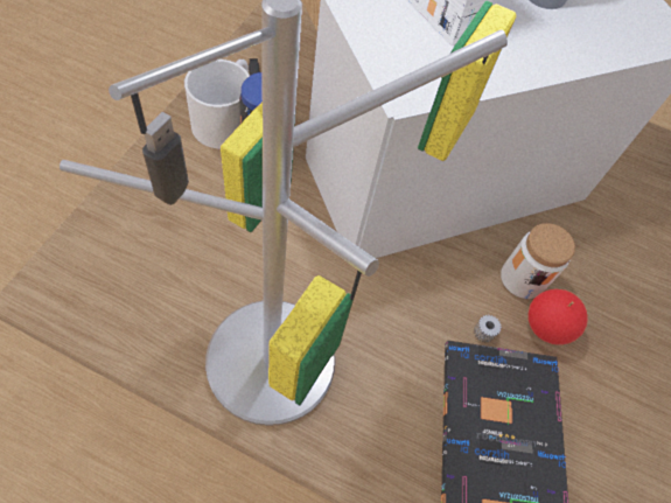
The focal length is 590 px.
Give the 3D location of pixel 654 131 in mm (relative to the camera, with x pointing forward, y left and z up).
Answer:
(975, -520, 196)

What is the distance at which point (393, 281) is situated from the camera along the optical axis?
2.575 feet

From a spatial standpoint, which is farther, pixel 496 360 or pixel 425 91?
pixel 496 360

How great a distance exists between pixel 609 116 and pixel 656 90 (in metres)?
0.056

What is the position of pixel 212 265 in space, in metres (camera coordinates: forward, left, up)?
(0.769, 0.160, -0.018)

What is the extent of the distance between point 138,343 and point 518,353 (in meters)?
0.465

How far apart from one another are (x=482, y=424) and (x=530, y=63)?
0.401 meters

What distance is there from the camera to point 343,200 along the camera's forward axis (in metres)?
0.749

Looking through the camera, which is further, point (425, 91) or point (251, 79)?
point (251, 79)

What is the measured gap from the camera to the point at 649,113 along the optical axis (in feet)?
2.383

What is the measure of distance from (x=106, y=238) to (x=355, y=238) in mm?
327

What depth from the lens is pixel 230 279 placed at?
0.762 meters

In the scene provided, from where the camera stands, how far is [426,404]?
0.707 m

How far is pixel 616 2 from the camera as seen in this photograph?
67.5 centimetres

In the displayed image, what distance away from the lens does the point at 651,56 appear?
0.634 meters

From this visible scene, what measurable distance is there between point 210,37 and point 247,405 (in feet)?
5.077

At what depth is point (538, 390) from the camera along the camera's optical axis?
71.6cm

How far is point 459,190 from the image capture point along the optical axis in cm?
72.0

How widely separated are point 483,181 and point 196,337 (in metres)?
0.398

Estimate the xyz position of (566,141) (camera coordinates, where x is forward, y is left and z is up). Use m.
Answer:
(0.711, -0.276, 0.131)
